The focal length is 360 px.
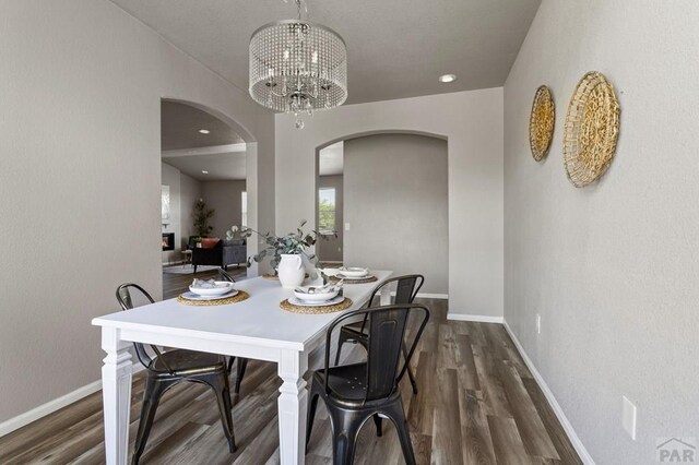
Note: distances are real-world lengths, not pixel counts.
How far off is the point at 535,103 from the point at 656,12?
144 cm

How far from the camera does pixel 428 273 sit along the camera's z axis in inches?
217

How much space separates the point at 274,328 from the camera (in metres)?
1.33

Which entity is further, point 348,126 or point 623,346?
point 348,126

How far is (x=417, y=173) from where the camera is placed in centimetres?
557

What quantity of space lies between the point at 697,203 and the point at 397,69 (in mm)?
2999

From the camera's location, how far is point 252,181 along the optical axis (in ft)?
14.2

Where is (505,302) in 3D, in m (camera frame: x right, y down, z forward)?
(1.70, 0.77, 3.89)

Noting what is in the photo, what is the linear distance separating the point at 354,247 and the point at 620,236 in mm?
4611

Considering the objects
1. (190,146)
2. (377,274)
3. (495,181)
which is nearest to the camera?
(377,274)

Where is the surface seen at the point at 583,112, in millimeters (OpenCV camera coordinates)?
(1078, -551, 1636)

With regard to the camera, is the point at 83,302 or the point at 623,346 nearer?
the point at 623,346

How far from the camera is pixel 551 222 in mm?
2189

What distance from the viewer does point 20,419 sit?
6.28ft

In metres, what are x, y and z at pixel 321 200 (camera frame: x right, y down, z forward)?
(-0.85, -0.99, 10.90)

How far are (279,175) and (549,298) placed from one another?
141 inches

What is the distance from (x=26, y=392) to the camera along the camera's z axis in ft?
6.46

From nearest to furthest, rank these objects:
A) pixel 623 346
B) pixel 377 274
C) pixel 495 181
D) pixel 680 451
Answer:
pixel 680 451, pixel 623 346, pixel 377 274, pixel 495 181

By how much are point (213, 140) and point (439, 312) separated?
17.6ft

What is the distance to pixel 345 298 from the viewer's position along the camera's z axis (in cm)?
178

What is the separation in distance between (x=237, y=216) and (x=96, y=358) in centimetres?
958

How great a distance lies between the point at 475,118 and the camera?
4.06 m

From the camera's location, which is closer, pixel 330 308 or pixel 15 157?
pixel 330 308
